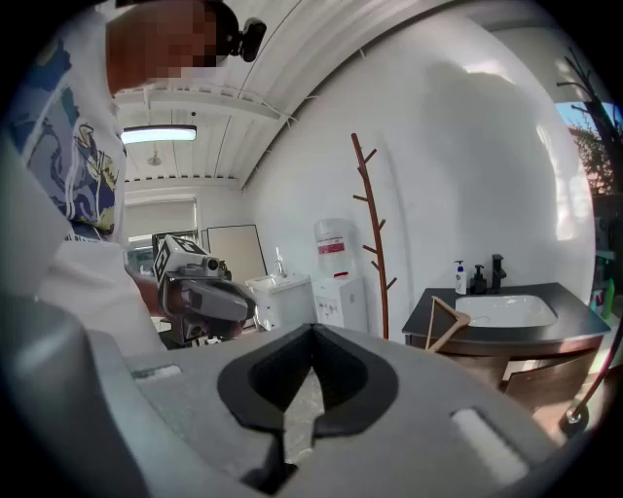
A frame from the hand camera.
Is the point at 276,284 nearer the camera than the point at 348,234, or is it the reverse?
the point at 348,234
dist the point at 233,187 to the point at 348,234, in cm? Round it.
293 centimeters
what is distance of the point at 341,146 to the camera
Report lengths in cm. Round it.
107 centimeters
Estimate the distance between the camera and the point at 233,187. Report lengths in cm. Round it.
282 centimeters
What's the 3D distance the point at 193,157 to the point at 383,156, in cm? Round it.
272 centimeters
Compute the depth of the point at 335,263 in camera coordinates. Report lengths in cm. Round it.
103 centimeters
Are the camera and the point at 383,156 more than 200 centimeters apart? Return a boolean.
false
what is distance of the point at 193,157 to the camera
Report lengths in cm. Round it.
175 centimeters
